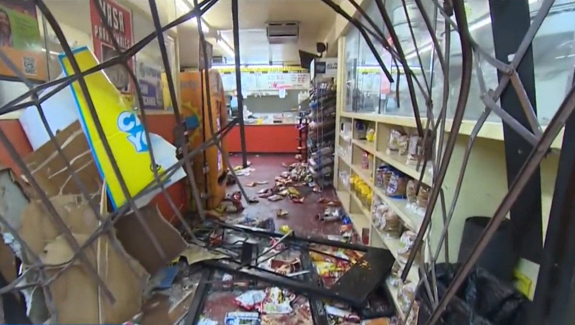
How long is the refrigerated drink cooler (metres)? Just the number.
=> 1.71
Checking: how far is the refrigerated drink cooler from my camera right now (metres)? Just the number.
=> 4.85
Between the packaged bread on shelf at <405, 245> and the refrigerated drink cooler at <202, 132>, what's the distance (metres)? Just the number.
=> 2.98
